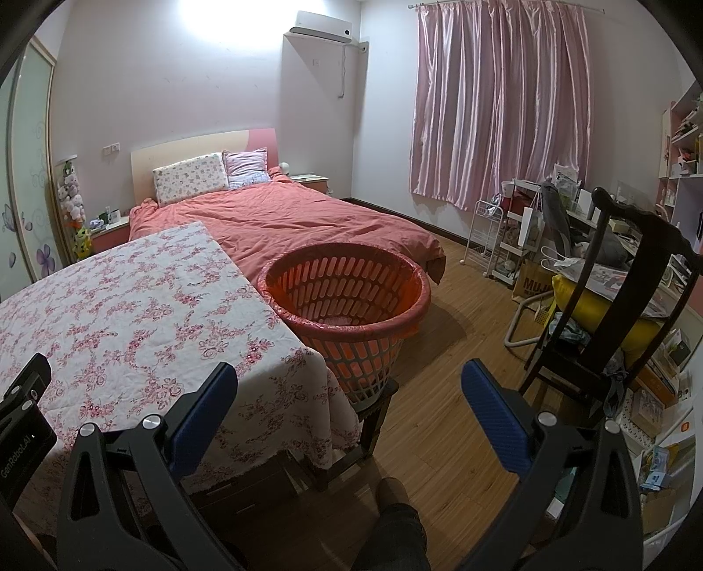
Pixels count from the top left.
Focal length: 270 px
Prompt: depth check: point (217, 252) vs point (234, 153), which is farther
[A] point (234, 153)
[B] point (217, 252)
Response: A

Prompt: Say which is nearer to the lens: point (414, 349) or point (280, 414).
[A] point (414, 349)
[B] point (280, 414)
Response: B

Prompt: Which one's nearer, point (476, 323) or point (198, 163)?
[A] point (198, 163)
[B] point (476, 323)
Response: B

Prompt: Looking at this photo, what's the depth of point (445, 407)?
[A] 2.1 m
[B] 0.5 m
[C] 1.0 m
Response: C

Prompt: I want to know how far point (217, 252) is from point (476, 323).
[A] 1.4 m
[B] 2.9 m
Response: A

